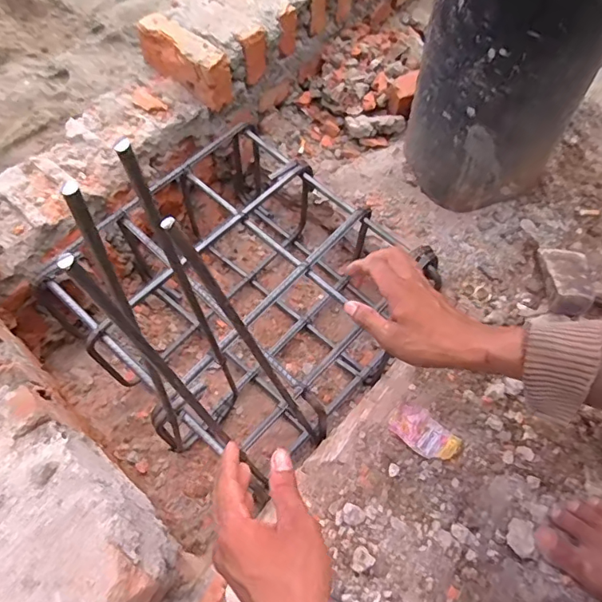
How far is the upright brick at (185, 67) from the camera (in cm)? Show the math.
Opposite edges: (135, 25), (232, 95)
Physical size: about 17.6 cm
Size in the image = sqrt((232 - 135)^2 + (95 - 25)^2) = 120 px
Focal length: about 500 px
Distance from the camera = focal length * physical size / size in the image = 500 * 17.6 / 120 = 73.3 cm
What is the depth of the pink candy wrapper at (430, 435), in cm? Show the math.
Opposite edges: (396, 411), (452, 458)
Physical size: about 9.1 cm
Size in the image = sqrt((452 - 396)^2 + (458 - 411)^2) = 73 px
Distance from the camera = focal length * physical size / size in the image = 500 * 9.1 / 73 = 62.3 cm
